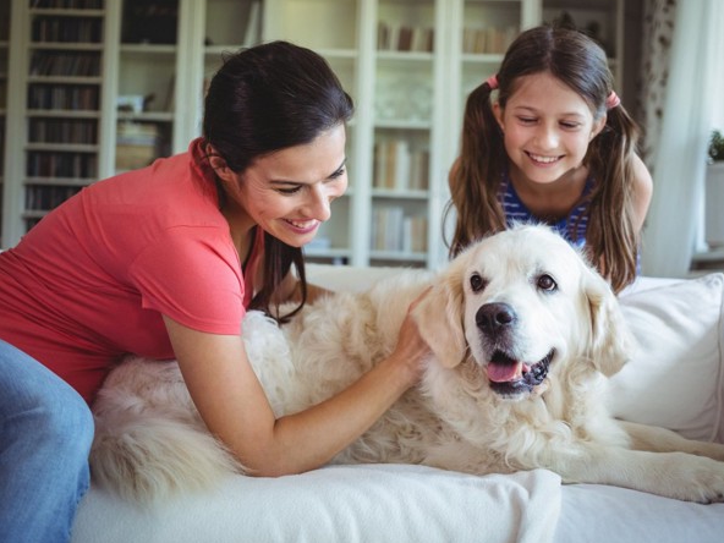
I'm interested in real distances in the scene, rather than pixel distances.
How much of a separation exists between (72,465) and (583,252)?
4.55 ft

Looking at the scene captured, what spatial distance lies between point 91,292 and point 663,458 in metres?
1.27

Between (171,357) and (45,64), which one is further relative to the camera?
(45,64)

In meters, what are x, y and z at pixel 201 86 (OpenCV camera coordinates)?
(-1.29, -1.49, 6.07)

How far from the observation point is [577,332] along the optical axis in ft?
5.45

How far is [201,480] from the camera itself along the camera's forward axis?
1.41m

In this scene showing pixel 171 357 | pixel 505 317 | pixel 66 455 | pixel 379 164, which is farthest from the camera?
pixel 379 164

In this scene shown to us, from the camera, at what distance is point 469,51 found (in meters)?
5.90

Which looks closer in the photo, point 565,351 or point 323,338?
point 565,351

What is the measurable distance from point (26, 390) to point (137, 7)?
5445 millimetres

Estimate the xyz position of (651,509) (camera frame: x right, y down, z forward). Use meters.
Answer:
(0.56, 0.46, 1.44)

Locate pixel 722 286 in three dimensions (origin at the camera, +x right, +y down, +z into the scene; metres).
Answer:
(1.05, 0.04, 2.16)

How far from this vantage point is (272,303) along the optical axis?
2065 millimetres

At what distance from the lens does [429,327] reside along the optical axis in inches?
67.6

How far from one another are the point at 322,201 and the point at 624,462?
2.83ft

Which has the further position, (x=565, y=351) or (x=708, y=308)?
(x=708, y=308)

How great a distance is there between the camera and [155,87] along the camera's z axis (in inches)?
244

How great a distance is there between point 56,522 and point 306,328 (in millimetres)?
841

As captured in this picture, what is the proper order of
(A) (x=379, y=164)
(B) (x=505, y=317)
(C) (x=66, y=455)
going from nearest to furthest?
(C) (x=66, y=455) < (B) (x=505, y=317) < (A) (x=379, y=164)

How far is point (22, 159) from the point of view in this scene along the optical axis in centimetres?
618

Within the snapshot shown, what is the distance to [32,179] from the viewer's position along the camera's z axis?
618cm

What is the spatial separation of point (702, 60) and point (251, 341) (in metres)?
3.68

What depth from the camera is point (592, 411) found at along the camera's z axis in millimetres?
1717
